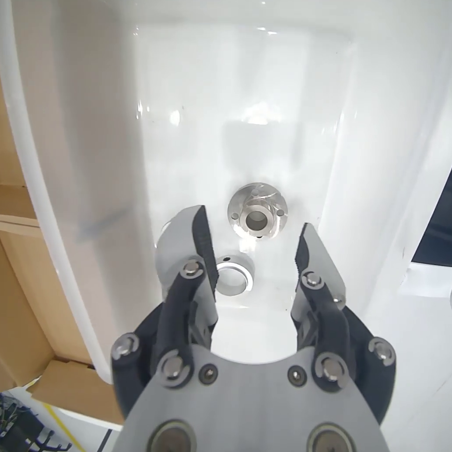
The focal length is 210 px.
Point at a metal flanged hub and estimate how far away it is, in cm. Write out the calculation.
Pixel: (257, 215)
Endpoints: (227, 208), (287, 212)
Size in pixels = √((287 - 227)² + (212 - 208)²) = 60 px
True size ≈ 5.5 cm
Distance from the camera = focal length · true size / size in pixels = 210 · 5.5 / 60 = 19.2 cm
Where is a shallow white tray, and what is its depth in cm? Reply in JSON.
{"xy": [373, 126], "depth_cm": 16.7}
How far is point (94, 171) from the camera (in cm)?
14.2
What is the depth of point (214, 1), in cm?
13.8
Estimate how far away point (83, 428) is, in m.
2.06
